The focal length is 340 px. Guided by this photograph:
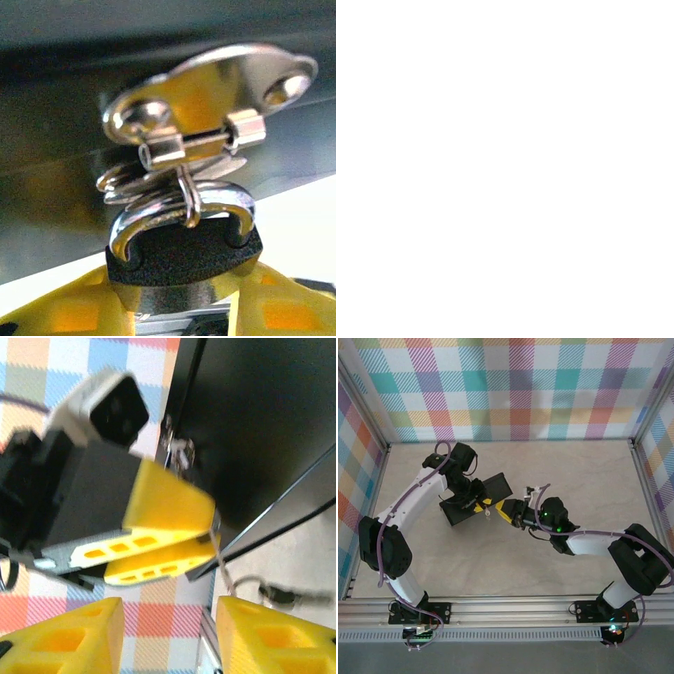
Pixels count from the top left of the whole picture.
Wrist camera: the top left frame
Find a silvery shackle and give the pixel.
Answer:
(167, 212)

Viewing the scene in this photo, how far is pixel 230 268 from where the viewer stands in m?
0.07

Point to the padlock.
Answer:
[183, 257]

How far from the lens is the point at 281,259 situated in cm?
49.5

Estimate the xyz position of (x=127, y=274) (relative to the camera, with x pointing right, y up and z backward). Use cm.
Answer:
(-0.8, -2.2, -7.0)

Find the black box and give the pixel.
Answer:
[30,122]

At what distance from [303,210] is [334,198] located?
2.17 inches

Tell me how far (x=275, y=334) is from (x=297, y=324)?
14mm

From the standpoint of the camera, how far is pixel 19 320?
0.07 metres

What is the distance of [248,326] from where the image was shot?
0.209 feet

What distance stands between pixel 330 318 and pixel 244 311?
16 mm

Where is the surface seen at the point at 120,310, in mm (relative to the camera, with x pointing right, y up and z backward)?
(-10, -29, -71)

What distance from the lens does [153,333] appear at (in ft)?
1.51

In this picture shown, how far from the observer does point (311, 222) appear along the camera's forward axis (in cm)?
46.9

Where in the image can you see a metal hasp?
(209,92)

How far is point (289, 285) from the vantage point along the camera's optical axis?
76mm

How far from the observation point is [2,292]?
0.31m
